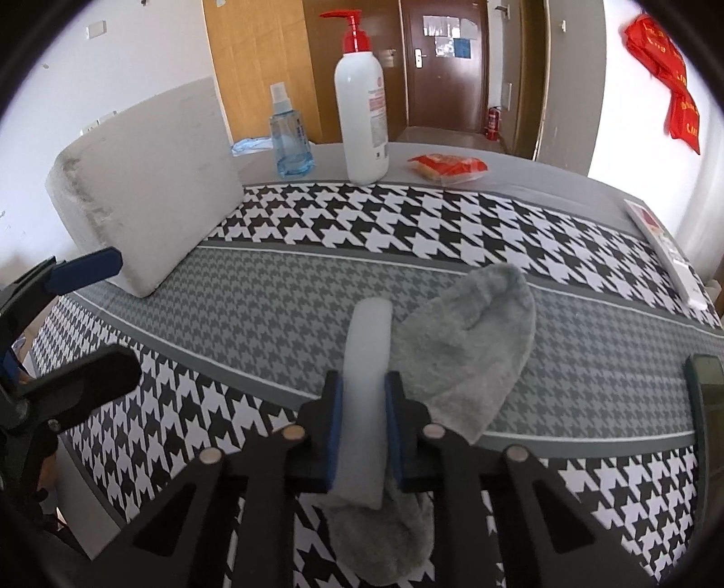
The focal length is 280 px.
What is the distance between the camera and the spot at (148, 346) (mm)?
Roughly 162 millimetres from the viewpoint.
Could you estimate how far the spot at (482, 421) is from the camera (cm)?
Roughly 10.6 centimetres from the viewpoint.
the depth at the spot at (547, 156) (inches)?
49.1 inches from the camera.
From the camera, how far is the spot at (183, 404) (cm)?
It's about 13.1 centimetres away.
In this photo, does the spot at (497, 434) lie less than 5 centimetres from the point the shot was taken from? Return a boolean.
False
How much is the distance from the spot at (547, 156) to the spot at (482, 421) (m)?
About 1.867 metres, straight-line.
